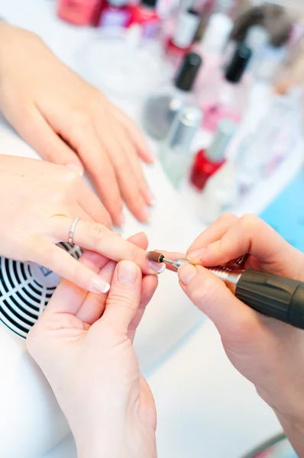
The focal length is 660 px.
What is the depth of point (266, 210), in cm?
55.9
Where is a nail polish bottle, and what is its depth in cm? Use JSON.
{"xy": [228, 93], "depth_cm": 61.2}
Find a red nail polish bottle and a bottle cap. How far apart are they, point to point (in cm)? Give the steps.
Red nail polish bottle: at (212, 155), depth ≈ 53.2 cm
Bottle cap: at (184, 127), depth ≈ 49.4 cm
Difference in the image plane ≈ 2.9 cm
Depth difference = 53.2 - 49.4 = 3.8 cm
Straight-line distance = sqrt(difference in the image plane^2 + depth difference^2) = sqrt(2.9^2 + 3.8^2) = 4.8 cm
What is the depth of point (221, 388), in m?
0.45
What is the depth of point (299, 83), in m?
0.66
